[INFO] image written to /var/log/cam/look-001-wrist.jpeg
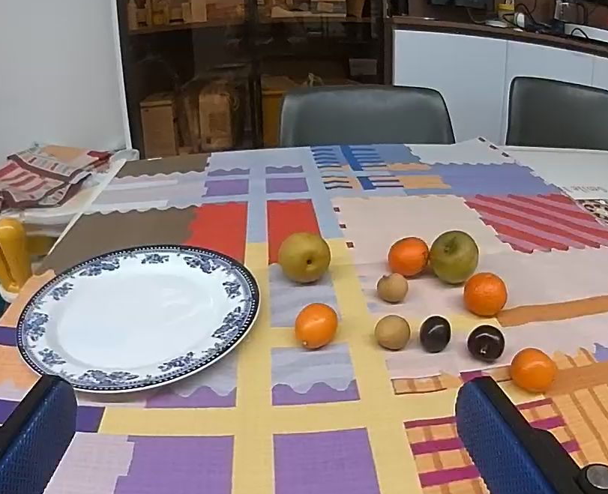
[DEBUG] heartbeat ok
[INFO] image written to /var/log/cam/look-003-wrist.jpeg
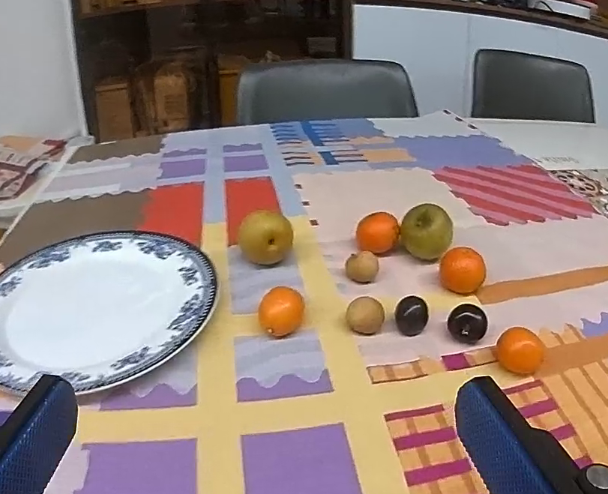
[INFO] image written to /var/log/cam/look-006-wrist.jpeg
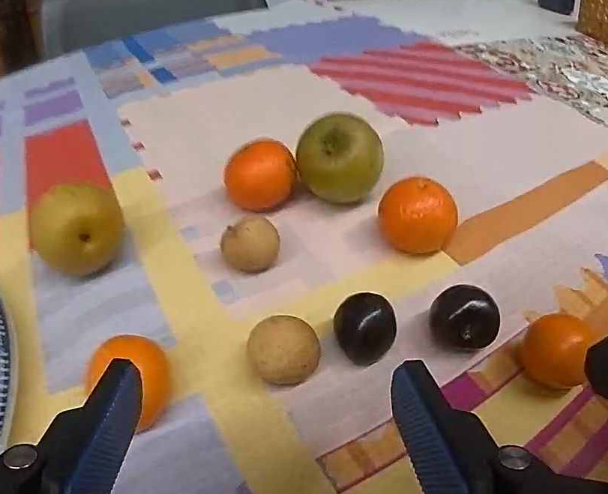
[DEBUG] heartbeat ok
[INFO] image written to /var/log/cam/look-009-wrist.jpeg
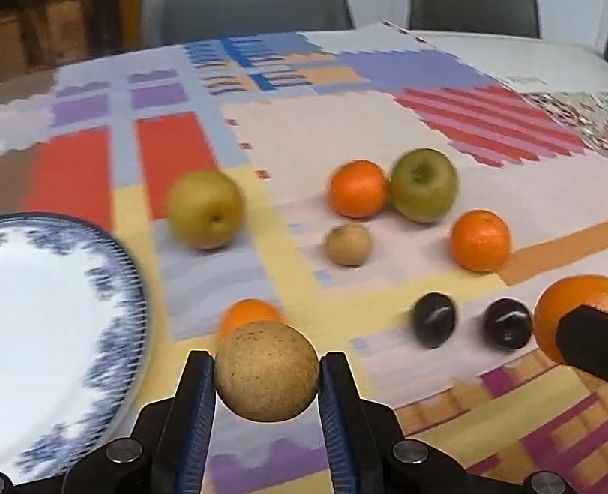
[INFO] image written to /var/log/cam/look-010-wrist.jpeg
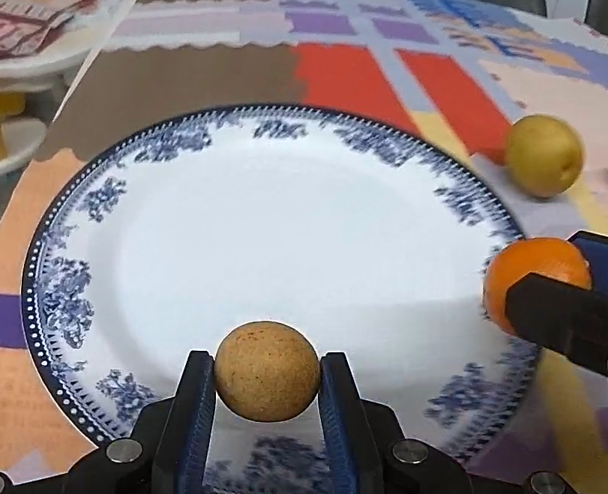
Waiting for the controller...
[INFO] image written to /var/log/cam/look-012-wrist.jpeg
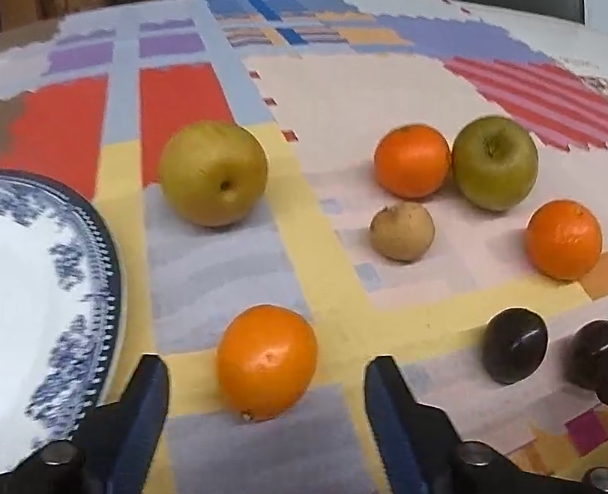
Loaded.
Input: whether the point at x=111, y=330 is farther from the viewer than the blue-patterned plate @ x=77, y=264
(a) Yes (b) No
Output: b
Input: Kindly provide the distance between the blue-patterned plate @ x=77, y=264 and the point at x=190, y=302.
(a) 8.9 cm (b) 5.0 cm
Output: b
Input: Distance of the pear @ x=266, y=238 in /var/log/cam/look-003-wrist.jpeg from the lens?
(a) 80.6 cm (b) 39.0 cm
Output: b
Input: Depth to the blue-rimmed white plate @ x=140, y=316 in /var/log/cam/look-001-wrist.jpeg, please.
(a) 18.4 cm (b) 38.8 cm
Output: b
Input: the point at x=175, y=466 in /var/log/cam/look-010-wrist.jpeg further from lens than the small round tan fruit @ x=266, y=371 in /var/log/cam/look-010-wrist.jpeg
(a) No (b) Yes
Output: a
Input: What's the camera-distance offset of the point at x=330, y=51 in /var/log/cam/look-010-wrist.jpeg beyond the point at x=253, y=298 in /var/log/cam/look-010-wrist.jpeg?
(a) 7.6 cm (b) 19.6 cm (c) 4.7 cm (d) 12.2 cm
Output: b
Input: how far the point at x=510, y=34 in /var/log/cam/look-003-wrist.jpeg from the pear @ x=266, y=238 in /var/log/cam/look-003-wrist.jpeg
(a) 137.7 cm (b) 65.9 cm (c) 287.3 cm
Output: a
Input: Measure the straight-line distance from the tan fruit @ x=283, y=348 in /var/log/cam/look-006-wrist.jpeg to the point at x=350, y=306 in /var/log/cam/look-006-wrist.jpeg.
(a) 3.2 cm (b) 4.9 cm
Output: a
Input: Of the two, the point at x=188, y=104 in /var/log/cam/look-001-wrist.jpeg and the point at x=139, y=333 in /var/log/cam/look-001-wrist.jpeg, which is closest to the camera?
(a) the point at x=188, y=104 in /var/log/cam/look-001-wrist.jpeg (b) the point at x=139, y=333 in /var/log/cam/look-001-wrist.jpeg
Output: b
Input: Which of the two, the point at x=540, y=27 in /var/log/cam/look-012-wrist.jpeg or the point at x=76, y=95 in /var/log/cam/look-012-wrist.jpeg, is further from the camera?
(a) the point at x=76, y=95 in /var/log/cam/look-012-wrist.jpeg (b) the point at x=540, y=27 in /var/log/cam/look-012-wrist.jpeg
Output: b
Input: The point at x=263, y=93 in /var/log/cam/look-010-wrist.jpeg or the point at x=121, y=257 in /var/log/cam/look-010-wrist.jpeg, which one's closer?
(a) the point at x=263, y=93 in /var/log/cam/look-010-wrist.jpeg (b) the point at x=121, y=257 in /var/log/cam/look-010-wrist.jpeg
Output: b
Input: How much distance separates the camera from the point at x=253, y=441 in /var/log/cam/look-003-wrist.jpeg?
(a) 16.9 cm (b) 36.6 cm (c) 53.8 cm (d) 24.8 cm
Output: d
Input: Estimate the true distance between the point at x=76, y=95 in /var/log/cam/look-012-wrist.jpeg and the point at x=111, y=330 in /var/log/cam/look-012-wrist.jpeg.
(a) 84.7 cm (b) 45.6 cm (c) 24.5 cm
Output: c
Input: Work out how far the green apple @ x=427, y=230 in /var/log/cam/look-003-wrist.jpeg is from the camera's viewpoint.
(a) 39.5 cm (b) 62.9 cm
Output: a
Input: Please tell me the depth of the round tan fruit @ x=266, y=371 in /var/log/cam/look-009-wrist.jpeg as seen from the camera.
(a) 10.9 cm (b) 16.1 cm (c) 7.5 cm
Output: a
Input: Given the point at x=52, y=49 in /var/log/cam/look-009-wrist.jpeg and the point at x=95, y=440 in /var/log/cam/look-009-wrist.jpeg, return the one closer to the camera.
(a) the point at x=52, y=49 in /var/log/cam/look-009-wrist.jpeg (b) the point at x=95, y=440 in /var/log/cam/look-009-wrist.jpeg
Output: b
